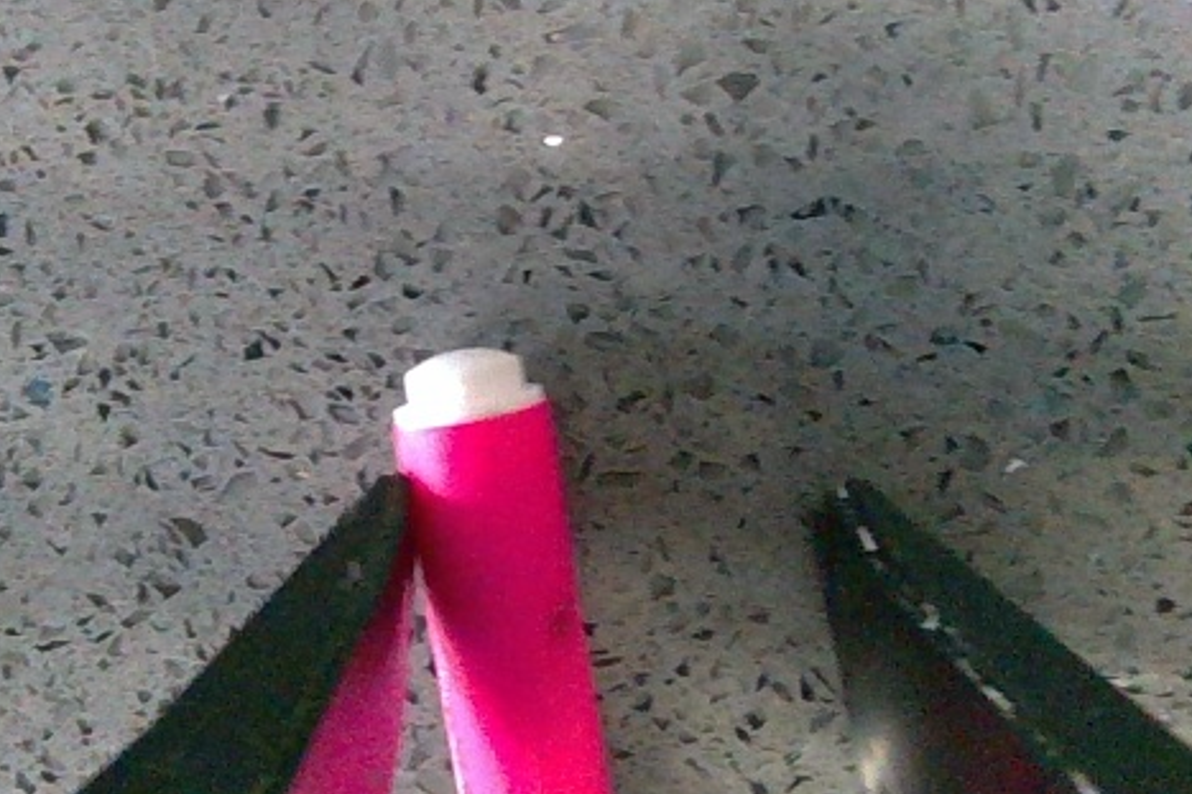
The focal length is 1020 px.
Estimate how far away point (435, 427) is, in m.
0.10
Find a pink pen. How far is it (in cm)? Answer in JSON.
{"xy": [478, 458], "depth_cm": 9.6}
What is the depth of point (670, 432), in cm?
10.6
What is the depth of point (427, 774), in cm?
11.1
